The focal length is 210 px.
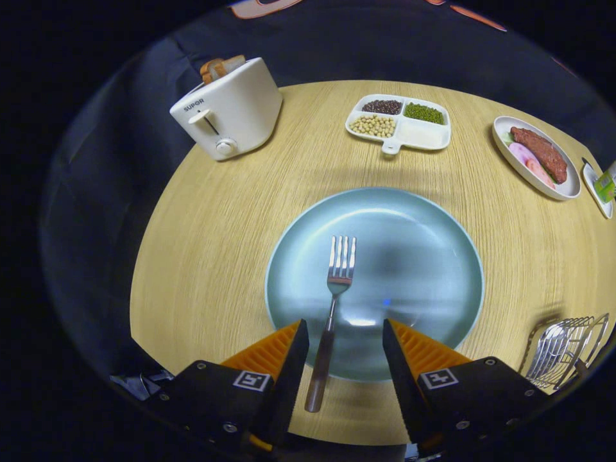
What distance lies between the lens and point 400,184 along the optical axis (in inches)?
9.34

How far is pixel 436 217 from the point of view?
18.2 cm

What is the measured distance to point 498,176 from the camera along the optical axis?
0.195 meters

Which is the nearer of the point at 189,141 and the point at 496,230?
the point at 496,230

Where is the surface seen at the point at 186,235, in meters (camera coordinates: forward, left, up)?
(0.310, 0.205, -0.005)

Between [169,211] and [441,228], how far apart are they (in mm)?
450

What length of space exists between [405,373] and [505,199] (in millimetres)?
270

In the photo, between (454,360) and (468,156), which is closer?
(454,360)

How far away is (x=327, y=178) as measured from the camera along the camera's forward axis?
0.272 metres

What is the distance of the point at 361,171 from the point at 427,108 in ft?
0.692

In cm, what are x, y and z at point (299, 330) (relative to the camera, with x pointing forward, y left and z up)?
(13.4, 0.9, -8.0)

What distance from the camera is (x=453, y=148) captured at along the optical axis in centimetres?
23.4

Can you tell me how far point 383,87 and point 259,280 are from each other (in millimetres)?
520

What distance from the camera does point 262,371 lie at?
79 mm

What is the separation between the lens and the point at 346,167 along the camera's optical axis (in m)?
0.272

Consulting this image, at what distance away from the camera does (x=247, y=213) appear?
0.288 m

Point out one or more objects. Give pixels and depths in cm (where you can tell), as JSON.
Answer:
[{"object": "fork", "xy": [332, 308], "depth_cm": 18.5}, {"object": "wire cutlery holder", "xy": [567, 350]}, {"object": "wooden table", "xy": [217, 244], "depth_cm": 28.1}, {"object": "small bottle", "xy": [613, 179]}, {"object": "round pale-blue plate", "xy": [429, 256], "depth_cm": 18.3}, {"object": "white toaster", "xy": [230, 112], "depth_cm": 25.0}]

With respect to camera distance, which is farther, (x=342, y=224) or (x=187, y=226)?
(x=187, y=226)
